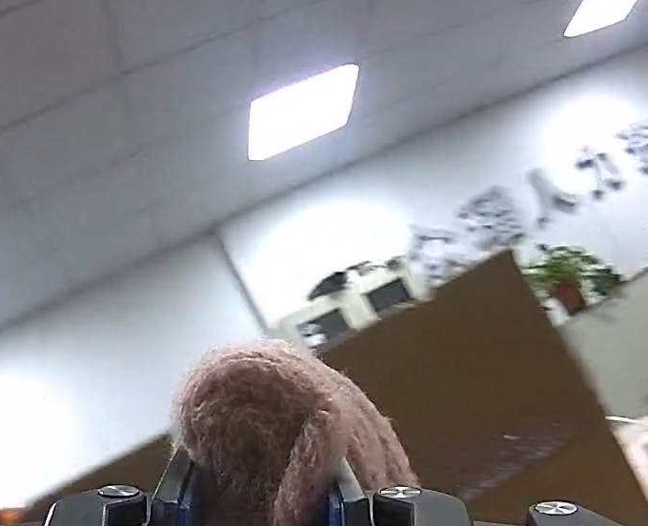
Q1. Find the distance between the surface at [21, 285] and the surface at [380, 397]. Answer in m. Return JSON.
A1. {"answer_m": 3.53}

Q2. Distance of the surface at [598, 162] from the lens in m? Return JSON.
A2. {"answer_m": 4.57}

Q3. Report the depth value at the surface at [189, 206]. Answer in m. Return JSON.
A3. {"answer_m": 3.85}

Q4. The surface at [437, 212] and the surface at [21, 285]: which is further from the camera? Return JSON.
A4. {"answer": "surface at [437, 212]"}

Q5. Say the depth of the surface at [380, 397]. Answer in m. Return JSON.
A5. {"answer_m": 0.46}

